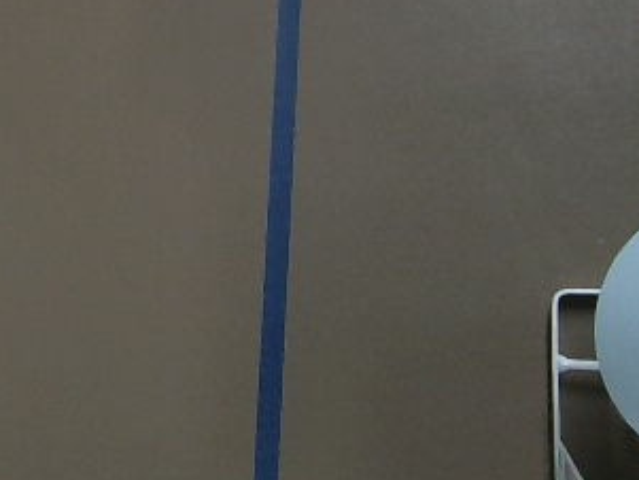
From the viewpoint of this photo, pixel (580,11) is 395 mm away.
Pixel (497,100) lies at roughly 397 mm from the camera.
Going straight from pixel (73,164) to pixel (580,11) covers 222 mm.
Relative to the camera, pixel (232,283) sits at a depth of 408 mm.
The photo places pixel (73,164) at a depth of 426 mm.
